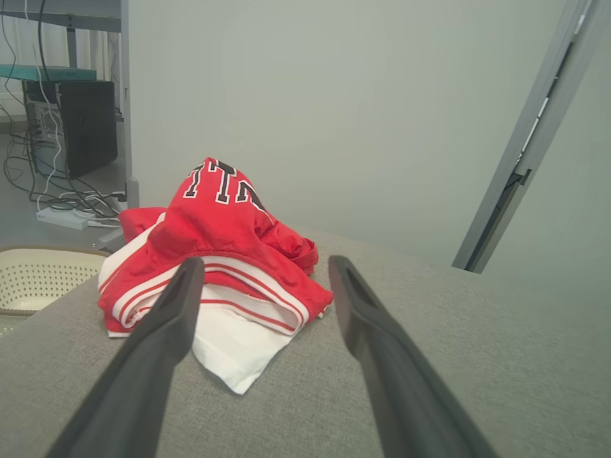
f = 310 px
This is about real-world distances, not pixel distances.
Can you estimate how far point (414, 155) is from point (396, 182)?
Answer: Estimated: 7.0 cm.
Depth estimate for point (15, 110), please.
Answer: Approximately 176.1 cm.
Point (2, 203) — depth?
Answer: 110.8 cm.
